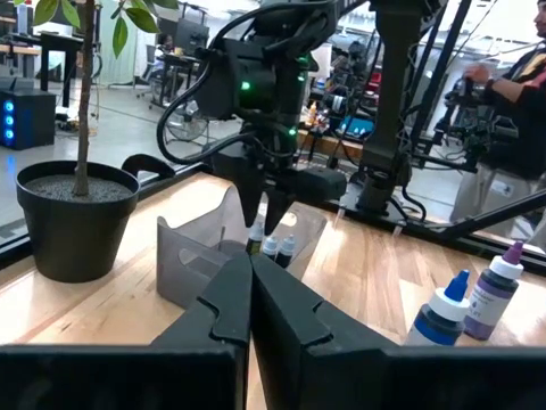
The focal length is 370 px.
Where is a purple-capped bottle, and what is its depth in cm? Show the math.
Location: (496, 286)
Edges: (469, 335), (520, 241)
Span in the image = √((520 - 469)² + (335 - 241)²) = 107 px
Real span ≈ 12.3 cm
Depth = focal length · real span / span in the image = 370 · 12.3 / 107 = 42.5 cm
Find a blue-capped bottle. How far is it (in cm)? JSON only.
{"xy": [438, 326], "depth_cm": 30.5}
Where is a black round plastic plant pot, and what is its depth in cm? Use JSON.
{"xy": [74, 228], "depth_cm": 34.2}
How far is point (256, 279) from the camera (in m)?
0.087
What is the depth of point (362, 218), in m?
0.707
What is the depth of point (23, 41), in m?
2.882
